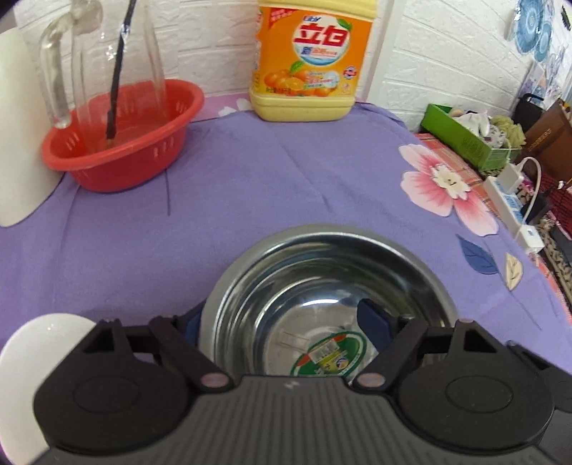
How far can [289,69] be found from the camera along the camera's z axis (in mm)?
269

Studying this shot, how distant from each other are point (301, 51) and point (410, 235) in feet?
0.771

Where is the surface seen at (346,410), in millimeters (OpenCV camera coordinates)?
(12, 39, 50)

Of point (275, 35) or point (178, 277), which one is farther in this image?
point (275, 35)

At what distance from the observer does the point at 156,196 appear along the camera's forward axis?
0.727 feet

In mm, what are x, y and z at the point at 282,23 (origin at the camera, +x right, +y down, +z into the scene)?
(-13, -233, 222)

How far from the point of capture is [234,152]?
274 millimetres

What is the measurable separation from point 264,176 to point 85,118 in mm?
196

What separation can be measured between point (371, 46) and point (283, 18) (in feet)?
0.830

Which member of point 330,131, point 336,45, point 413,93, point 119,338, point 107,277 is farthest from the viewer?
point 413,93

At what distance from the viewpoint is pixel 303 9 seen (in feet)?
0.687

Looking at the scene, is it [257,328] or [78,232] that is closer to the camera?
[257,328]

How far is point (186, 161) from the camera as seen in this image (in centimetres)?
25.7

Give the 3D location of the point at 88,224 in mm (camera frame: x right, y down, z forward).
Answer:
(-189, -12, 190)

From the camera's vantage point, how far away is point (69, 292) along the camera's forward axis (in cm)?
14.9

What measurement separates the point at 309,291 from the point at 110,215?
190mm

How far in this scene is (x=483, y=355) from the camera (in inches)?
2.33

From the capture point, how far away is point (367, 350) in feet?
0.477

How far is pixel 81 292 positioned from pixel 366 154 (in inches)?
12.90

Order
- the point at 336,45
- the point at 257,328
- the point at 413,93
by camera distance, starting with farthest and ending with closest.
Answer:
the point at 413,93 → the point at 336,45 → the point at 257,328

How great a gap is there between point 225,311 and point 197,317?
14 millimetres

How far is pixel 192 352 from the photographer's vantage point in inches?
2.78

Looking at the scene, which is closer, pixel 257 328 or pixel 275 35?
pixel 257 328
